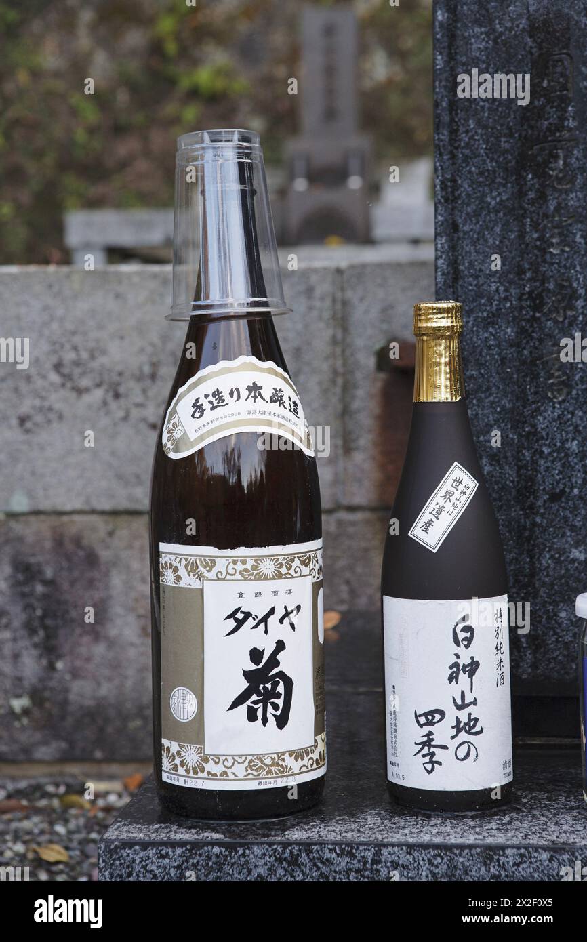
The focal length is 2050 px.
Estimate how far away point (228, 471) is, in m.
1.157
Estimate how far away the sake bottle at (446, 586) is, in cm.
114.2
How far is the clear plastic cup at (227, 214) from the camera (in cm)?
117.6
